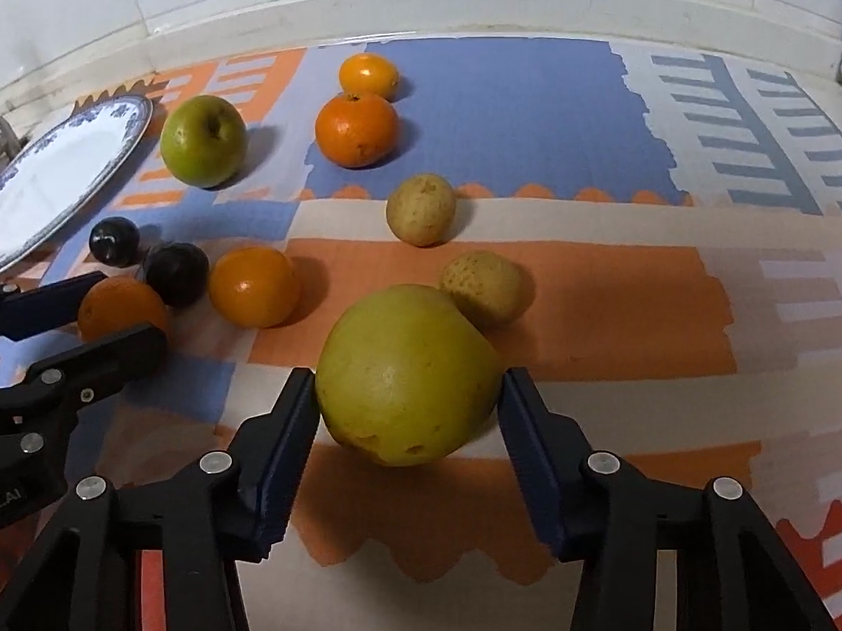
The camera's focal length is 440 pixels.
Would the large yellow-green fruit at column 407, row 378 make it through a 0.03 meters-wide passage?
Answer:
no
